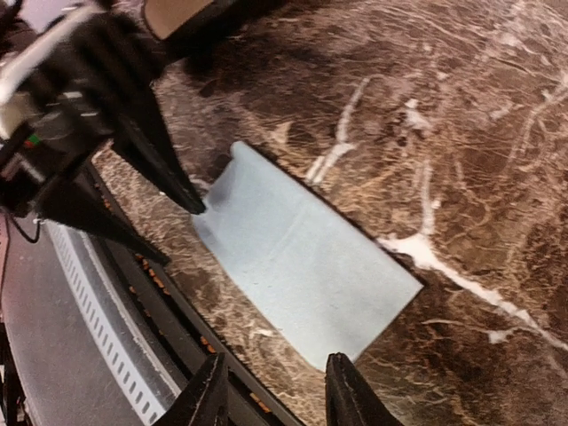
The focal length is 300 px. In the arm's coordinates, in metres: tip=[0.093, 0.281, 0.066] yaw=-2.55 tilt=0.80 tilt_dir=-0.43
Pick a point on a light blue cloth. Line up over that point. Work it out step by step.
Light blue cloth: pixel (316, 277)
Going straight down, the gripper lands at: (331, 338)
Gap right in the picture ≈ -0.008 m
Gap up in the picture ≈ 0.031 m
Picture right, in the arm's axes = (cos(yaw), sin(yaw)) = (cos(-2.55), sin(-2.55)) = (-0.830, -0.558)
Picture up, in the arm's axes = (-sin(yaw), cos(yaw)) = (0.558, -0.830)
Move = gap right · picture right + gap up · picture up = -0.008 · (-0.830, -0.558) + 0.031 · (0.558, -0.830) = (0.024, -0.021) m
Target = tip + move = (0.093, 0.281) + (0.024, -0.021) = (0.117, 0.260) m
Length of the move = √(0.024² + (-0.021)²) = 0.032 m
Lined up already (within 0.02 m)? 0.032 ≥ 0.02, so no
